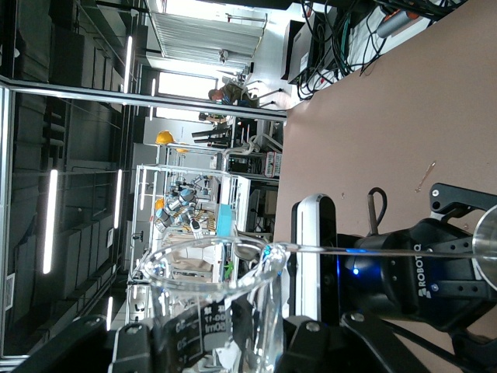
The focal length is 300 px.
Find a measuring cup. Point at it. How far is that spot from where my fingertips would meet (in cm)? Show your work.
Where the fingertips would meet: pixel (230, 297), depth ≈ 16.4 cm
Measuring cup: pixel (218, 322), depth ≈ 9.7 cm
Forward = object depth - fingertip depth = 9.7 - 16.4 = -6.7 cm
Right of the fingertips ≈ 0.1 cm
Down from the fingertips ≈ -1.6 cm
Total distance = sqrt(forward^2 + right^2 + down^2) = sqrt((-6.7)^2 + 0.1^2 + (-1.6)^2) = 6.9 cm
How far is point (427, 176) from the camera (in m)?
0.487
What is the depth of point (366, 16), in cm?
73.6
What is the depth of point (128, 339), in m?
0.096
